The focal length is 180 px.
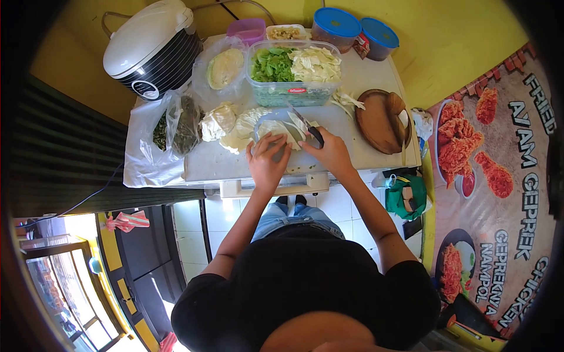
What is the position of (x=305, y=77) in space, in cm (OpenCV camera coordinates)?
(4.1, -19.3, 32.6)

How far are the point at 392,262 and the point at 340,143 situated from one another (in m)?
0.265

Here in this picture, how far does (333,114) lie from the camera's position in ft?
1.457

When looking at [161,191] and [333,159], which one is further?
[161,191]

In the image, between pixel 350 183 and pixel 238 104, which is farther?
pixel 238 104

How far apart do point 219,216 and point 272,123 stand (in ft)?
3.519

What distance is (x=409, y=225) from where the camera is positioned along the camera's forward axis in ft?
4.424

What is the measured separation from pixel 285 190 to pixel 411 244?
5.288ft

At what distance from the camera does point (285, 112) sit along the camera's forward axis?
1.434 ft

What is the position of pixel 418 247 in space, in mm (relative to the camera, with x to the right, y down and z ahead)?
(1308, 735, 1310)

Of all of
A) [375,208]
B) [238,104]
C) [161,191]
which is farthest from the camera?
[161,191]

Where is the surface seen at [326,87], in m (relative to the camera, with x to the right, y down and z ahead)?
(0.088, -0.185, 0.348)

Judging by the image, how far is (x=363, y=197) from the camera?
0.367 m

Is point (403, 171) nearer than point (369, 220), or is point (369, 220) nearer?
point (369, 220)

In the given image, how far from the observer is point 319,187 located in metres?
0.458

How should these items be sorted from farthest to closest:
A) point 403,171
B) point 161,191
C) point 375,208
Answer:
point 403,171 → point 161,191 → point 375,208

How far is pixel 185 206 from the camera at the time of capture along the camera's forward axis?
127.0cm

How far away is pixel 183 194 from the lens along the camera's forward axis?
986 millimetres

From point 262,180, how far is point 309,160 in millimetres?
126

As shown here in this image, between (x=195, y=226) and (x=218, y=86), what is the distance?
1.208 metres

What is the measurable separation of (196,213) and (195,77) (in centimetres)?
115.6

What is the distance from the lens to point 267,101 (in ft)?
1.336

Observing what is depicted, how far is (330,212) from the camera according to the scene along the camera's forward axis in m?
1.376
